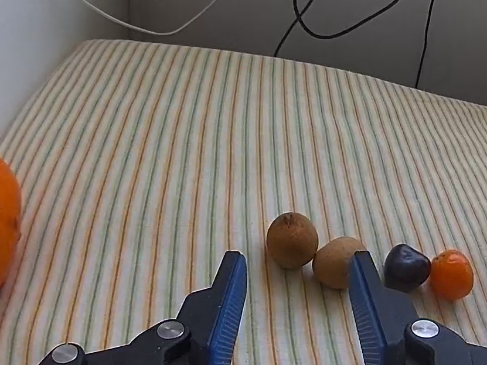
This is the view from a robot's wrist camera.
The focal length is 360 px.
Question: A vertical line starts at the photo's centre and slides sideways. To reach a side edge without ever crossing the striped cloth at (153,158), which way should it slide, right or left?
Answer: Right

Question: If the goal is to get the striped cloth at (153,158) farther from the photo's vertical midline, should I tap its left or right side?
Answer: Right

